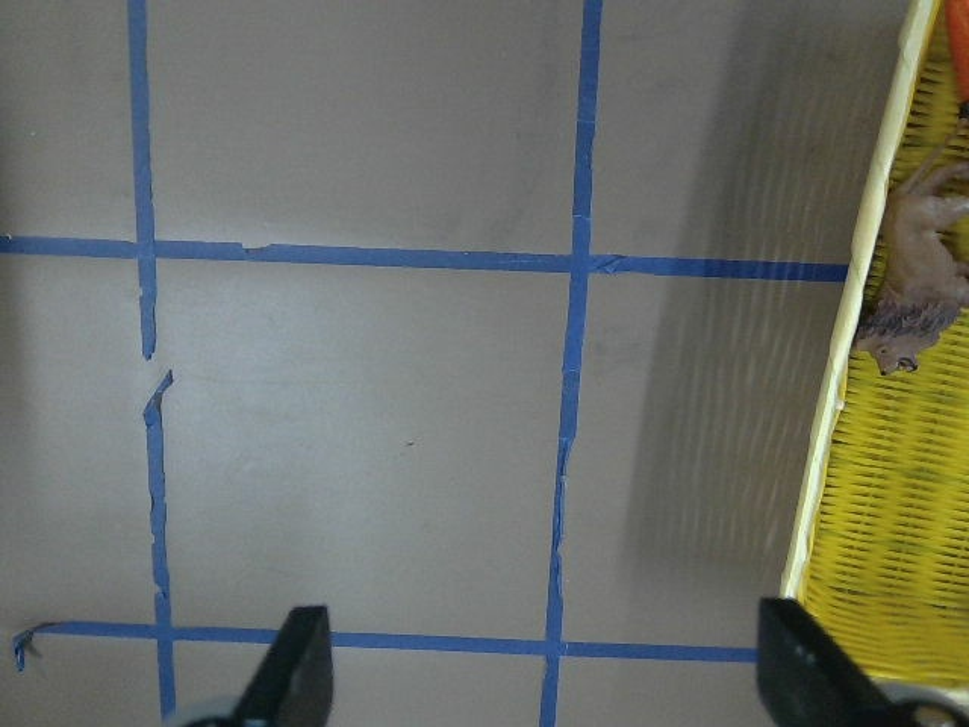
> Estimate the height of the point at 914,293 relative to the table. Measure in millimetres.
36 mm
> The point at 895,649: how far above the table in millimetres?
47 mm
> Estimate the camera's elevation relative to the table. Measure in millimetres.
400 mm
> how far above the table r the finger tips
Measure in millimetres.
253 mm
